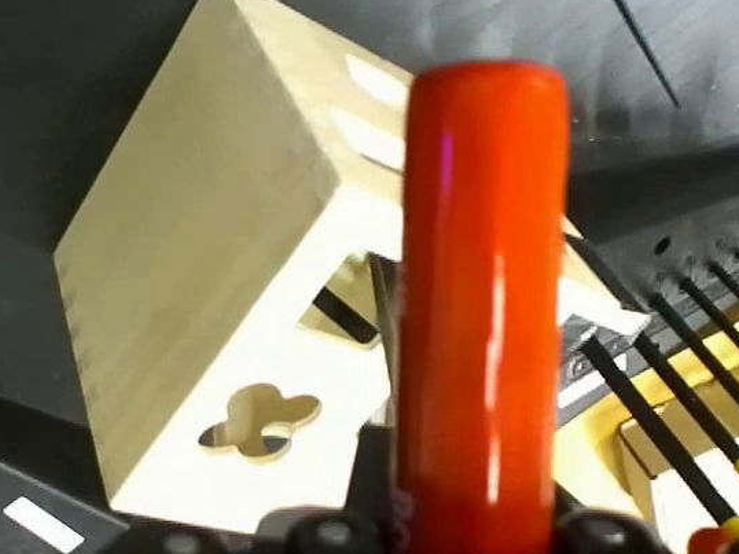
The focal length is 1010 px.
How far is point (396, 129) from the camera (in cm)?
34.5
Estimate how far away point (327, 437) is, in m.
0.362
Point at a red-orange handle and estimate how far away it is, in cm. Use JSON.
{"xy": [488, 334], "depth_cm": 11.9}
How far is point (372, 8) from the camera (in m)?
0.393
